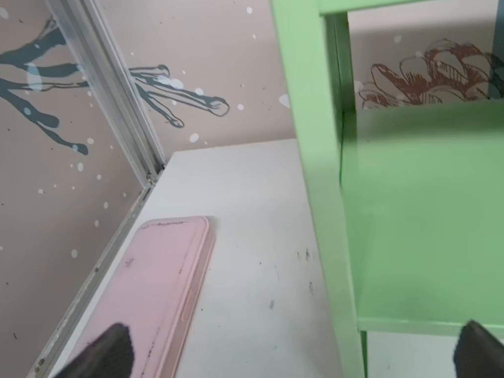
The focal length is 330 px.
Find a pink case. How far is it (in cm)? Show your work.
Location: (150, 295)
Endpoints: (91, 315), (184, 340)
Span in pixels = √((184 − 91)² + (340 − 315)²) = 96 px
True span ≈ 9.2 cm
Distance from the camera = focal length × true span ÷ span in pixels = 330 × 9.2 ÷ 96 = 31.6 cm
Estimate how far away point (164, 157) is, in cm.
58.8
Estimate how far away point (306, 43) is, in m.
0.093
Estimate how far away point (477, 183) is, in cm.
21.5
